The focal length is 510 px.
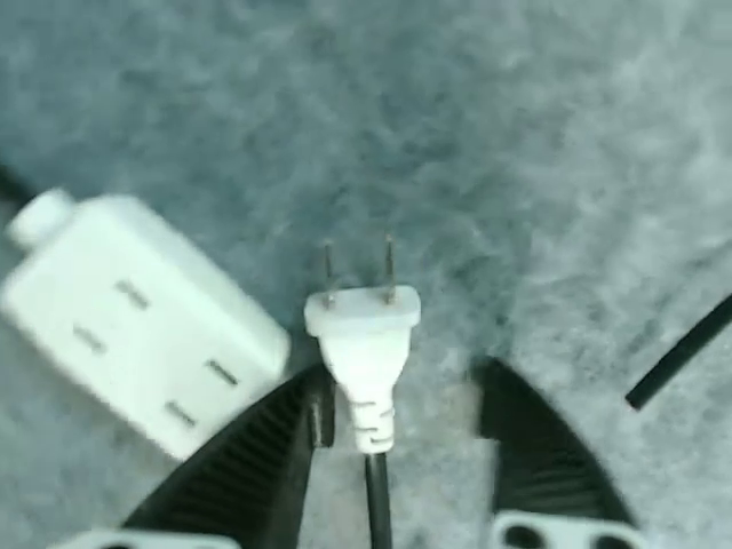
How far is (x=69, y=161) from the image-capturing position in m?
0.105

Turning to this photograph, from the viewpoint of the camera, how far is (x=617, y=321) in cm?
12.1

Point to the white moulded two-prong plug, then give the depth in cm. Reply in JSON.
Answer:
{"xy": [364, 343], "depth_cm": 10.2}

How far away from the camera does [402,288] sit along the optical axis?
0.109 meters

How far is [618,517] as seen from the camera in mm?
79

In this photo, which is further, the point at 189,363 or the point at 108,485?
the point at 108,485

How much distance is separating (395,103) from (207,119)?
38mm

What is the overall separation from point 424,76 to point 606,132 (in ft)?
0.133

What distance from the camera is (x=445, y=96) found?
0.106 meters

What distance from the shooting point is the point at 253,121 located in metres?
0.105

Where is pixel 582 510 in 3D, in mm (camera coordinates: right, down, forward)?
(32, 37, 81)

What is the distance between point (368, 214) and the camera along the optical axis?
0.111 m

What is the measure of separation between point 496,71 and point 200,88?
0.059 m

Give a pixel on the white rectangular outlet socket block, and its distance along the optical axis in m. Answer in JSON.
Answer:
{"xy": [138, 336], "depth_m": 0.097}

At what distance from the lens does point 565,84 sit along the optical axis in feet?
0.349

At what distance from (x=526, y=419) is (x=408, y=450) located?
0.122ft

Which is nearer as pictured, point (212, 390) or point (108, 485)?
point (212, 390)

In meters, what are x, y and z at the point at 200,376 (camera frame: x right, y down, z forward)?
(-0.035, 0.020, 0.100)

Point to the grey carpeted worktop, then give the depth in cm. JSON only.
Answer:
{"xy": [572, 137], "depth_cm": 10.9}
